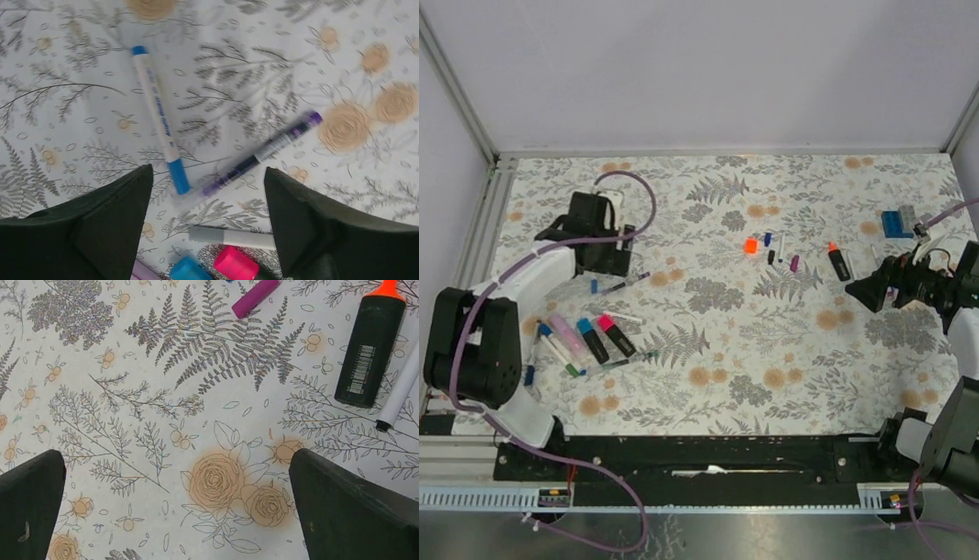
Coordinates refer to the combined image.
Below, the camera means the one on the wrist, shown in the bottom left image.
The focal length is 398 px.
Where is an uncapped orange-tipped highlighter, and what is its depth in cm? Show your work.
Location: (367, 342)
Endpoints: (352, 329), (395, 341)
Apparent size = √((395 - 352)² + (341 - 329)²) = 45 px
Actual size ≈ 2.7 cm
Depth = focal length · actual size / apparent size = 398 · 2.7 / 45 = 23.9 cm
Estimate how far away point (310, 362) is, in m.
0.283
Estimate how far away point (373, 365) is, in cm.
25.1
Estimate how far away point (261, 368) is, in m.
0.297
